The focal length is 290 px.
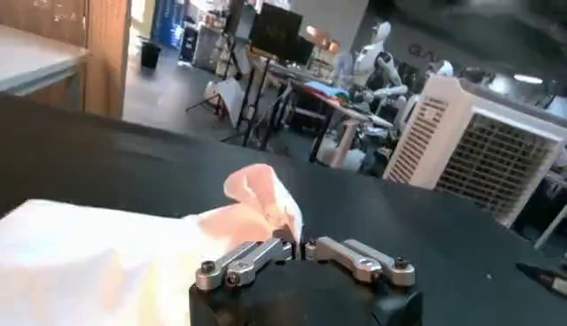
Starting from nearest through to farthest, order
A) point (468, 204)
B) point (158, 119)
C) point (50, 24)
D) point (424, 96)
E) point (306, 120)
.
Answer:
point (468, 204) < point (50, 24) < point (424, 96) < point (158, 119) < point (306, 120)

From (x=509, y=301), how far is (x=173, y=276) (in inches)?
19.34

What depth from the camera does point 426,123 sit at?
4.955 feet

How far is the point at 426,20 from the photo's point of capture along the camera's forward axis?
6509 millimetres

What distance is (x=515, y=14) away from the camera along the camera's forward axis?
6.39 metres

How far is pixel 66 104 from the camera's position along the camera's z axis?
3.283ft

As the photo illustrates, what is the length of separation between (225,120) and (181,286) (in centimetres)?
337.8

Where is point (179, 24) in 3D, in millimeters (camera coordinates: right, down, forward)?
(-2189, -2978, 6242)

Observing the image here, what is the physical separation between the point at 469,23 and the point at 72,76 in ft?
25.93

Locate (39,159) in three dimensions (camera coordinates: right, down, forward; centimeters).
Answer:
(-31.5, -0.5, 37.7)

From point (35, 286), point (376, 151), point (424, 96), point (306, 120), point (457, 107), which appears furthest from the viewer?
point (306, 120)

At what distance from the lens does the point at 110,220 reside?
1.028ft

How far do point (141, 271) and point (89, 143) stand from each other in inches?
11.09

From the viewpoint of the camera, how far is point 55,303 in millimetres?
213

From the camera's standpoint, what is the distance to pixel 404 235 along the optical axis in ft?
1.72

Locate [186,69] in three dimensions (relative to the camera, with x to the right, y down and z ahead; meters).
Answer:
(-1.780, -1.755, 5.470)

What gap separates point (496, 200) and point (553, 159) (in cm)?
30.8

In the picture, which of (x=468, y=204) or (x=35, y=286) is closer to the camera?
(x=35, y=286)

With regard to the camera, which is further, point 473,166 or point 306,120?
point 306,120

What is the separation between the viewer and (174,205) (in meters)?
0.38

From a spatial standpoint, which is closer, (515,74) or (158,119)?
(158,119)

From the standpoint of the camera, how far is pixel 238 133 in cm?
320.7

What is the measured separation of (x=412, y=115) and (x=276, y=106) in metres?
1.03
